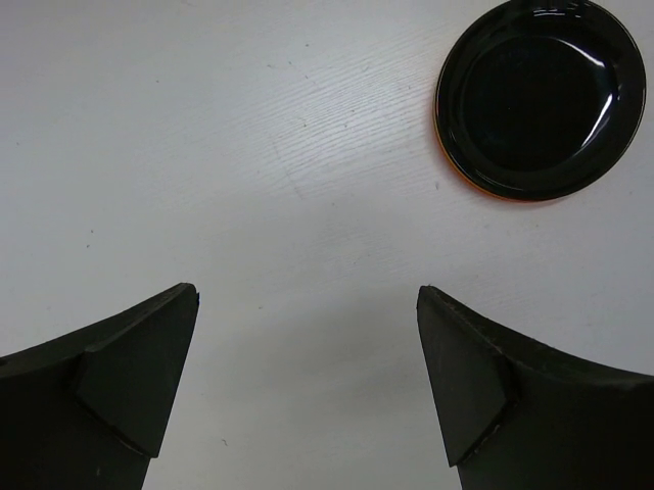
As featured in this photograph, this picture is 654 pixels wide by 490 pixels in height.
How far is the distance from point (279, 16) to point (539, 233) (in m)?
0.29

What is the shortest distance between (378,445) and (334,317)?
0.13m

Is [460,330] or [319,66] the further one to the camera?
[319,66]

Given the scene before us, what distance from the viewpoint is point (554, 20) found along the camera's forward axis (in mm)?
294

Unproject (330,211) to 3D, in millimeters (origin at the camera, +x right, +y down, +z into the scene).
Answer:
(10, -33, 354)

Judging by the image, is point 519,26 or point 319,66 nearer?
point 519,26

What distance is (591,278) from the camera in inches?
13.17

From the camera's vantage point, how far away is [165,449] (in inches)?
15.89

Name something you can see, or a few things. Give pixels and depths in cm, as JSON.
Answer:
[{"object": "black plate", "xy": [536, 97], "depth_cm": 30.9}]

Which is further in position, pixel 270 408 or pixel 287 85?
pixel 270 408

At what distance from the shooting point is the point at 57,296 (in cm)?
39.6

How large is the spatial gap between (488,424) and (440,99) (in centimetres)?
27.2

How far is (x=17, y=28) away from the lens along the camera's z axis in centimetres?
36.6

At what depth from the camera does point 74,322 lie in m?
0.40

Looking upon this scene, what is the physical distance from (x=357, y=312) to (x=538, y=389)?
29.8cm

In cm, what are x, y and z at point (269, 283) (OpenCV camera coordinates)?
(-4.6, 3.1, 36.8)

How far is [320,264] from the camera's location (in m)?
0.36

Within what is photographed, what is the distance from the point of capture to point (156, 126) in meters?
0.36
